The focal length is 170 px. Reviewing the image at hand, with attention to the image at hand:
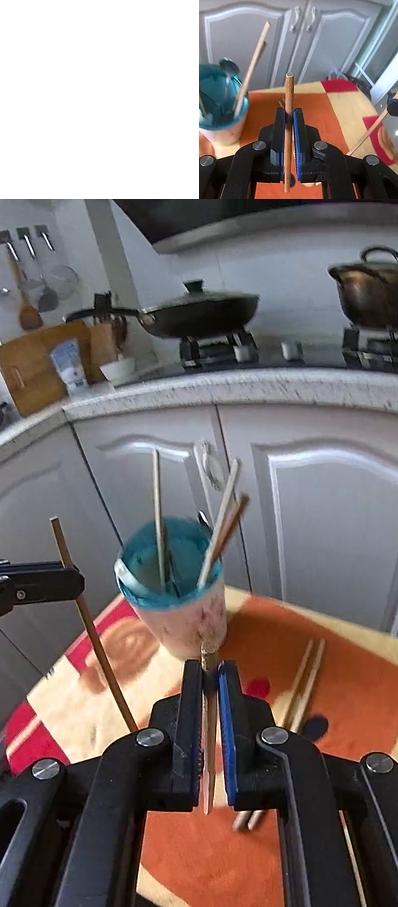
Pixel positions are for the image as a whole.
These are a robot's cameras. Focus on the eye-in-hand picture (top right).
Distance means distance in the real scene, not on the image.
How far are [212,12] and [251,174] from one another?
51.3 cm

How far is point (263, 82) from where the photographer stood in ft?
2.617

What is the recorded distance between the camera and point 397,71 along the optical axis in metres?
0.752

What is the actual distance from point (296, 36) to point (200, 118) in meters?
0.520

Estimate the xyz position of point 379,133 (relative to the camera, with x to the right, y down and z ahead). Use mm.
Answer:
(239, 108, 453)

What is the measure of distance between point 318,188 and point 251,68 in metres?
0.279

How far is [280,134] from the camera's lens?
93 millimetres

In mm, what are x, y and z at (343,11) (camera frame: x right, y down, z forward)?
(196, -362, 624)

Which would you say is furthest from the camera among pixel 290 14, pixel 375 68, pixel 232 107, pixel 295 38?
pixel 375 68

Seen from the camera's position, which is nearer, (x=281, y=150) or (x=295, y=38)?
(x=281, y=150)

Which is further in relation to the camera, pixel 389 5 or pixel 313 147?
pixel 389 5

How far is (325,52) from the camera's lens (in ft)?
2.624

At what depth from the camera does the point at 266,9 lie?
489mm

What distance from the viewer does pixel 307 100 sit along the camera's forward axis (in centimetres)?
46.1

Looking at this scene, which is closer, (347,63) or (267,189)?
(267,189)

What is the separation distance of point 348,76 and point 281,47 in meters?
0.500

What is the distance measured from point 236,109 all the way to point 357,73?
91.8 centimetres

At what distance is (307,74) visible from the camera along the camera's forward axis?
89.4 centimetres

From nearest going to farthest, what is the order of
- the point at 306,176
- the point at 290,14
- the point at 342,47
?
the point at 306,176, the point at 290,14, the point at 342,47

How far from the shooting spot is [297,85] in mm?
484

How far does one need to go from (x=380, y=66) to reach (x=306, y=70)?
56.8cm

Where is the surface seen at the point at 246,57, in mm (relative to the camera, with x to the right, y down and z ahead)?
(-205, -161, 625)

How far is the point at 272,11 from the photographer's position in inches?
19.75
